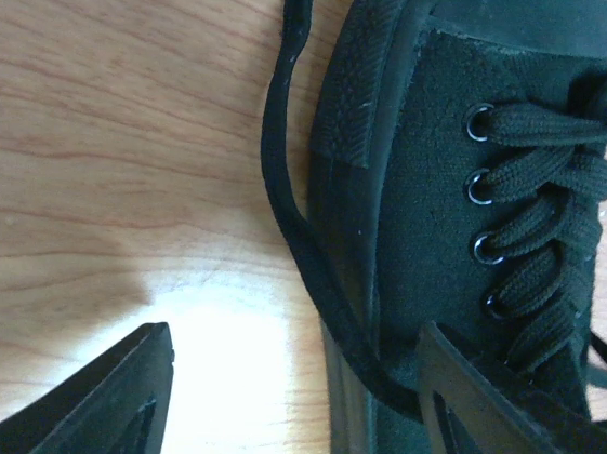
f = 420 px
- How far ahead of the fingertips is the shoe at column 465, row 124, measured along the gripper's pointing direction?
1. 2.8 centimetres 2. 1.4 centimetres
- 1
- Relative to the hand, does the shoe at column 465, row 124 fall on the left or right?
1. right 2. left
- 1
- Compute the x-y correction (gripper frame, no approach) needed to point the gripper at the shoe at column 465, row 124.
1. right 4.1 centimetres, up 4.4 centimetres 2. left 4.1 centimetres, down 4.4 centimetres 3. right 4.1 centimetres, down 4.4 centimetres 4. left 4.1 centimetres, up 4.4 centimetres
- 1
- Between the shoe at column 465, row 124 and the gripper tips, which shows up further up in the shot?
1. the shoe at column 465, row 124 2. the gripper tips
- 1
